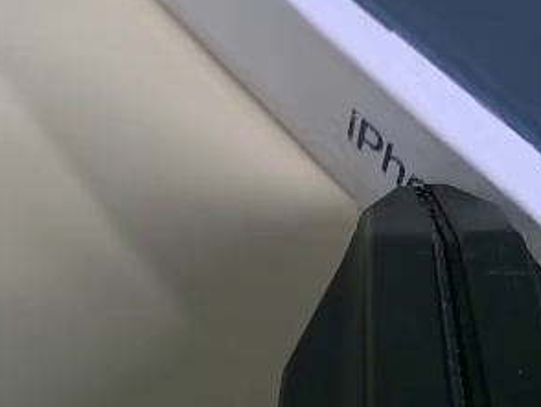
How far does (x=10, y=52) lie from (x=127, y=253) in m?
0.049

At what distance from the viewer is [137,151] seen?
12.8 centimetres

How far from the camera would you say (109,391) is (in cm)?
10.4

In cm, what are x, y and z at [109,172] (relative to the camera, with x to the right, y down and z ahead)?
(-2.7, -0.5, 12.5)

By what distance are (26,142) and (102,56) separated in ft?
0.078

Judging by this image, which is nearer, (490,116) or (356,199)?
(490,116)

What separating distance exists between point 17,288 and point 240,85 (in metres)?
0.054

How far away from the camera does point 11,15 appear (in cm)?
14.4

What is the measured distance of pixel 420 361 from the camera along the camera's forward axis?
6.1cm

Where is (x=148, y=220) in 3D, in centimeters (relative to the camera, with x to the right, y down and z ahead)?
(-1.9, 0.3, 12.1)

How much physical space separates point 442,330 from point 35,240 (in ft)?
0.241

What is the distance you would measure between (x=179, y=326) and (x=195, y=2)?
62 millimetres

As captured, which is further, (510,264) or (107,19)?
(107,19)

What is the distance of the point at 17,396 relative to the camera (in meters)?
0.103

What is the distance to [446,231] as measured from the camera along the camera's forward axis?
0.079m

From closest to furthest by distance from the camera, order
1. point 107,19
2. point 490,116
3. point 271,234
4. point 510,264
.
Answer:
point 510,264, point 490,116, point 271,234, point 107,19

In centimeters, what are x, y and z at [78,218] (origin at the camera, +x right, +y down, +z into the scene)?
(-3.0, 0.2, 12.0)

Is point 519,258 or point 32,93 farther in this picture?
point 32,93

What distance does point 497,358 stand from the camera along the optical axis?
6.1 centimetres

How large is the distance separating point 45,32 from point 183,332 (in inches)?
2.68

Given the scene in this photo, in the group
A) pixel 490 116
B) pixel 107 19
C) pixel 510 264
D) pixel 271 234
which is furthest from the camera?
pixel 107 19

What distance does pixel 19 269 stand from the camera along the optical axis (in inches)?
4.47

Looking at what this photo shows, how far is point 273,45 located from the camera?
0.121m
